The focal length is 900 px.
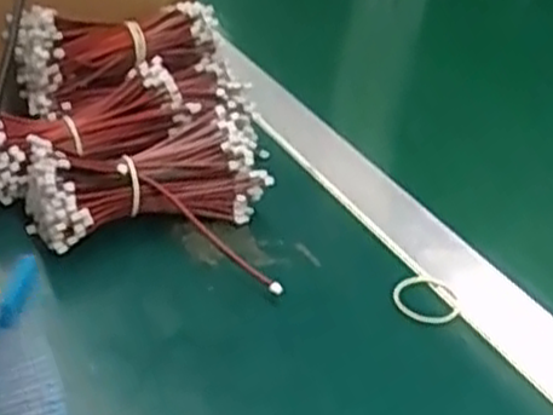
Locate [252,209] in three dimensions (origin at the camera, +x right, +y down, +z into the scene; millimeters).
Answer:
(-14, 1, 498)

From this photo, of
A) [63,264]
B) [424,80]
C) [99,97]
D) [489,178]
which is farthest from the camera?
[489,178]

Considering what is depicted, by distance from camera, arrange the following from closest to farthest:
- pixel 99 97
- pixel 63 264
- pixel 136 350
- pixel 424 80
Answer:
1. pixel 136 350
2. pixel 63 264
3. pixel 99 97
4. pixel 424 80

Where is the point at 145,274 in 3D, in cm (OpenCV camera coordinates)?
(-6.7, 3.5, 46.0)

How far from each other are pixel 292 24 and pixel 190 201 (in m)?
1.126

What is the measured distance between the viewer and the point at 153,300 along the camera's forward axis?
1.446ft

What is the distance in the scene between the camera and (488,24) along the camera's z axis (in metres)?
1.463

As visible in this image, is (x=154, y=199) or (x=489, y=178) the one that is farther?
(x=489, y=178)

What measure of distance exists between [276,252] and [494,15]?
1092 mm

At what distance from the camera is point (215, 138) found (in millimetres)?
484

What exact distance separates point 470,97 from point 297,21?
1.041ft

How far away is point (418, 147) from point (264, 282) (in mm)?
1131

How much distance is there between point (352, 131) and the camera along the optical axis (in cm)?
144.9

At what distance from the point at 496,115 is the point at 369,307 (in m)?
1.200

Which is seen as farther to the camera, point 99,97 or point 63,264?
point 99,97

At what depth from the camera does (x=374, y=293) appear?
1.486ft

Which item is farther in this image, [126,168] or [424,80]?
[424,80]

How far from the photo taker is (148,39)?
0.545 m

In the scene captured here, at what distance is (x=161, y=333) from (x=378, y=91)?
1.055 metres

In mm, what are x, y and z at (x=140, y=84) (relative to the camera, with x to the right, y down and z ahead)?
(-77, -70, 505)

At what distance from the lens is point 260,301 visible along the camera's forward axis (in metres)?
0.439

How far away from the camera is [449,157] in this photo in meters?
1.593

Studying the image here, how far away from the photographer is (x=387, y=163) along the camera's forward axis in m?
1.519
